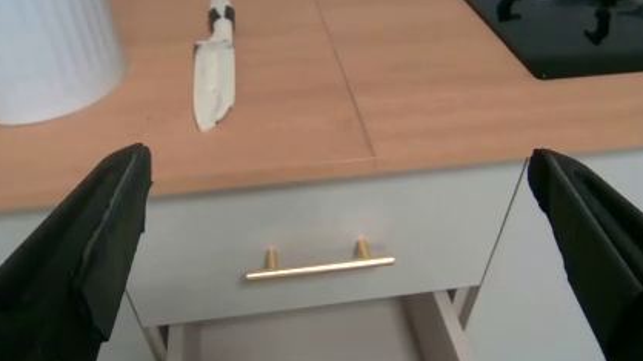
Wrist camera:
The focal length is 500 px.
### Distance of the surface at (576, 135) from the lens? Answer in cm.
38.1 cm

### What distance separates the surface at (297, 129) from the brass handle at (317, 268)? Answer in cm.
12.0 cm

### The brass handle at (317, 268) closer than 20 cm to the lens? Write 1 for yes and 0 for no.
0

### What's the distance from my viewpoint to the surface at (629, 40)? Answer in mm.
486 mm

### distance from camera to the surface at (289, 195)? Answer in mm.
382 mm

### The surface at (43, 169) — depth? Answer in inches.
13.7 in

